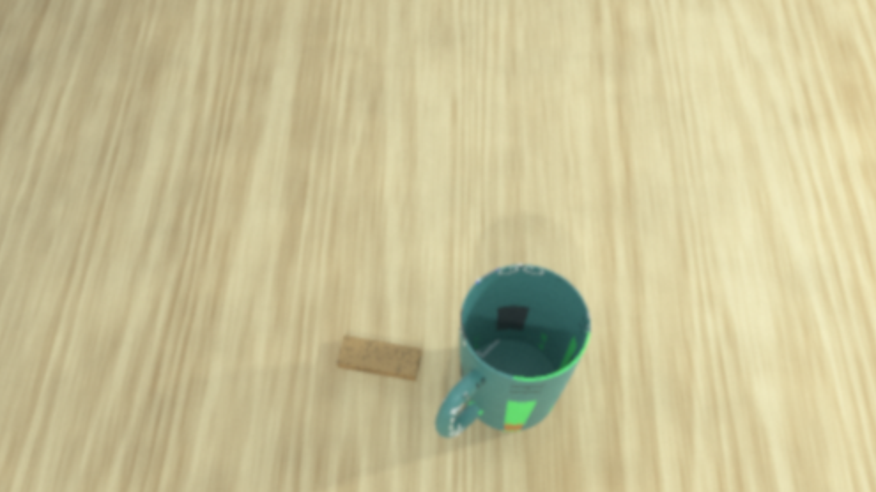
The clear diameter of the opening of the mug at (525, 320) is 6.8 cm.
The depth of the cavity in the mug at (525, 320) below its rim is 8.6 cm.
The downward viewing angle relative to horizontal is 57°.
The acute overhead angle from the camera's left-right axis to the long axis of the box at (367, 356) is 10°.
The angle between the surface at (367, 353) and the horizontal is 0°.
